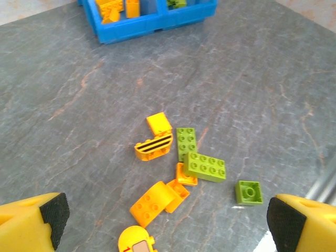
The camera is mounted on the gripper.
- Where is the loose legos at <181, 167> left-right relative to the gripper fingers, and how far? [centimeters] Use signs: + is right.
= 2.2
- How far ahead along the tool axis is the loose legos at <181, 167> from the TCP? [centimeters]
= 19.6
